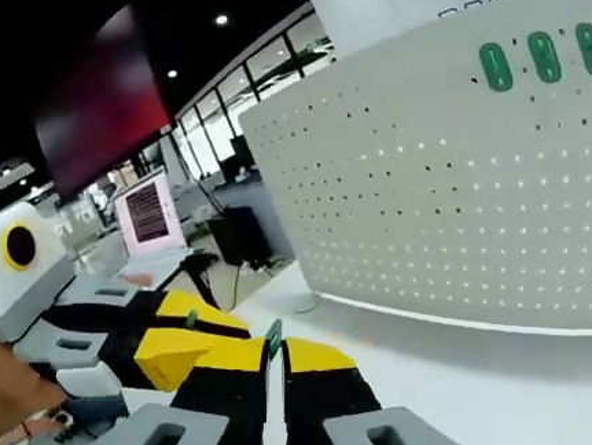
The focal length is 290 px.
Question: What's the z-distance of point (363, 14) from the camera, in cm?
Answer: 207.5 centimeters.

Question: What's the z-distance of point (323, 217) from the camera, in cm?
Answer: 44.3 centimeters.

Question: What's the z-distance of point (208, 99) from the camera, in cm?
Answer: 517.7 centimeters.

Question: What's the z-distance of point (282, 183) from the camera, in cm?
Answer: 47.1 centimeters.

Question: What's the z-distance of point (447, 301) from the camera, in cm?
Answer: 34.9 centimeters.

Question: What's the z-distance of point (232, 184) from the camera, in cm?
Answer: 279.7 centimeters.

